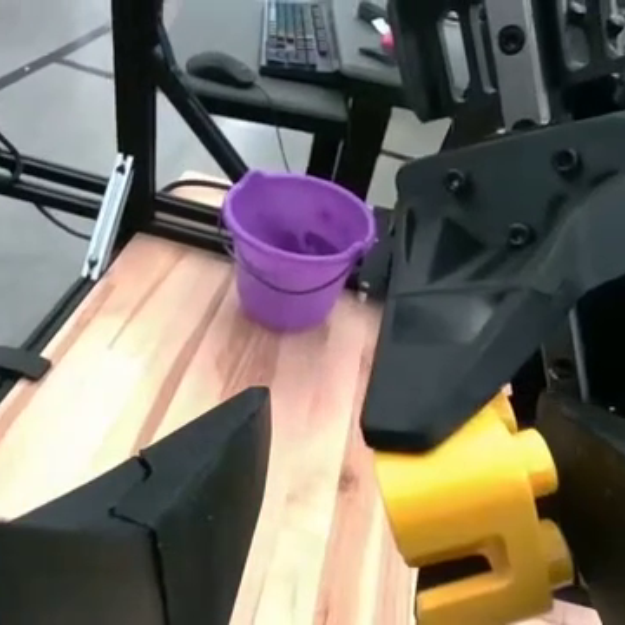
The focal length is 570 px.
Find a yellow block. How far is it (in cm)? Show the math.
Location: (462, 488)
Endpoints: (396, 539), (533, 500)
Size in pixels = √((533 − 396)² + (539 − 500)²) = 142 px
Physical size ≈ 2.0 cm
Distance from the camera = focal length × physical size / size in pixels = 570 × 2.0 / 142 = 8.0 cm
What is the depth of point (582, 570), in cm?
8.9
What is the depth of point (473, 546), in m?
0.080
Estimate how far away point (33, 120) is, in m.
2.508
